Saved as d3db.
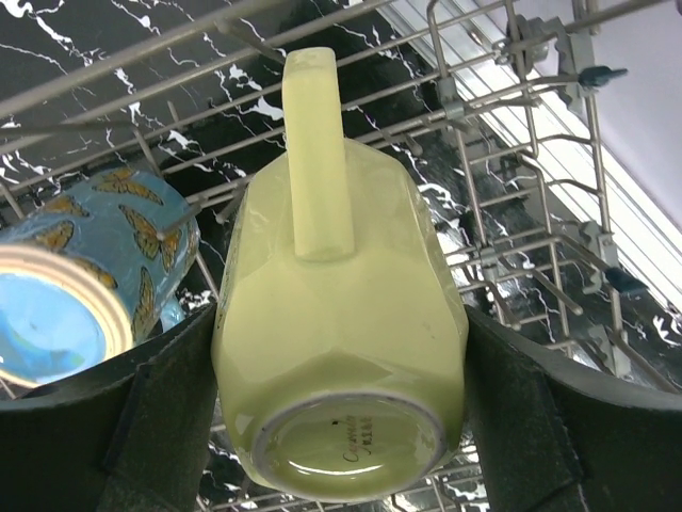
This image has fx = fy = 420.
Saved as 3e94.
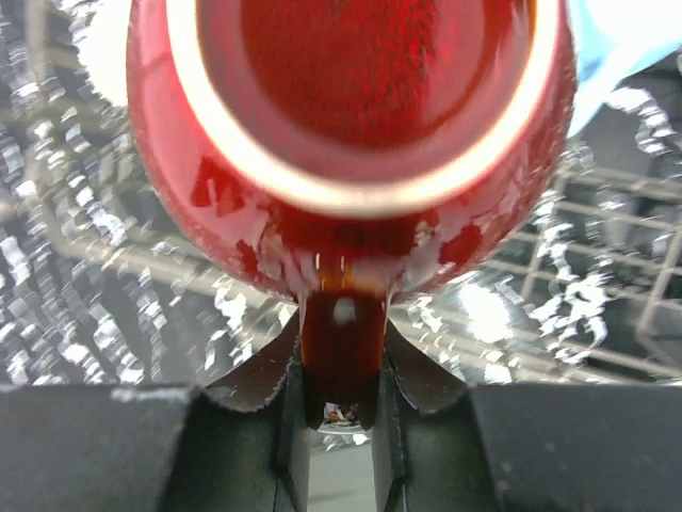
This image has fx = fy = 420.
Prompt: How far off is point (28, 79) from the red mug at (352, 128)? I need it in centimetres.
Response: 51.8 centimetres

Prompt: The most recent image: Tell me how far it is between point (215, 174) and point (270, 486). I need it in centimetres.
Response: 6.2 centimetres

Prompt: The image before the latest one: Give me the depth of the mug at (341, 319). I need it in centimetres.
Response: 9.2 centimetres

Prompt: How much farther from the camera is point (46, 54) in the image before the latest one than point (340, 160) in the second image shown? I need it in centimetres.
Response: 21.3 centimetres

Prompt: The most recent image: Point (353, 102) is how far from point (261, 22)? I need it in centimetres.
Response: 2.3 centimetres

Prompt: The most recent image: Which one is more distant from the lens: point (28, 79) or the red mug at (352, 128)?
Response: Point (28, 79)

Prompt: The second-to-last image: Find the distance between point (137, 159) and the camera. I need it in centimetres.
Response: 31.7 centimetres

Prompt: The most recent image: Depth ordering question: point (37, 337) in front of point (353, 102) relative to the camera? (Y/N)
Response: N

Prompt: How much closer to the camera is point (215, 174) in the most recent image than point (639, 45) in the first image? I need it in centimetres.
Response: 19.4 centimetres

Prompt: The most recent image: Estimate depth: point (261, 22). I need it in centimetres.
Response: 7.8 centimetres

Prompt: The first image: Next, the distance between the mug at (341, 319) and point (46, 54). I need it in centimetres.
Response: 33.4 centimetres

